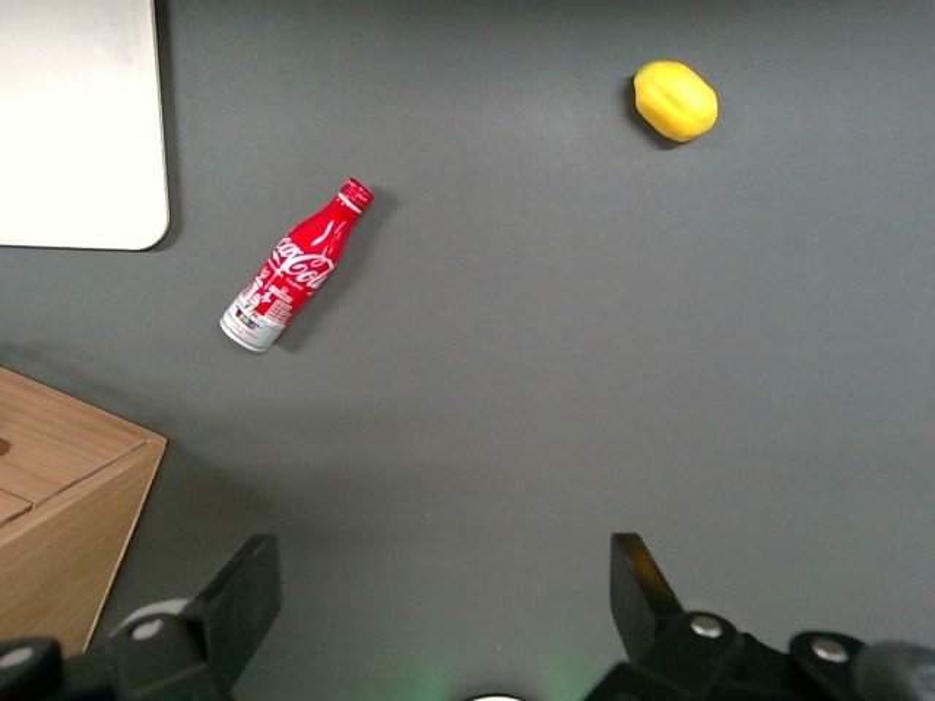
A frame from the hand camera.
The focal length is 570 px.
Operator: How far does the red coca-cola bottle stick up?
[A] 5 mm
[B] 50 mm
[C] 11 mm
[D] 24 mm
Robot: B
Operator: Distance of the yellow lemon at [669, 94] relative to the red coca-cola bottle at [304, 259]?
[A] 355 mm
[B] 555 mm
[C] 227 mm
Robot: A
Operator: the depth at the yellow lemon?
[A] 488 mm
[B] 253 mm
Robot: A
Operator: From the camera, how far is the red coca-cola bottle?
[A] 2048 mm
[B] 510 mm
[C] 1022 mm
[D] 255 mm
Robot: B
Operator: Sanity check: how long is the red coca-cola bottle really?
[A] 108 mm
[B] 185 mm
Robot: B
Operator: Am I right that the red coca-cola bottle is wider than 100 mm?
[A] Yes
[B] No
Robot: B
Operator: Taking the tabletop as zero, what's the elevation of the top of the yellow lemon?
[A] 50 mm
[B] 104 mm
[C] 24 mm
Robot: A
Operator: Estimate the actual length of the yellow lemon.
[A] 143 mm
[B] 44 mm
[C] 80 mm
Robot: C
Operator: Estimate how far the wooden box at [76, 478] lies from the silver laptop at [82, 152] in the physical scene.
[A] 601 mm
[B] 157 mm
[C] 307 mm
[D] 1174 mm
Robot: C
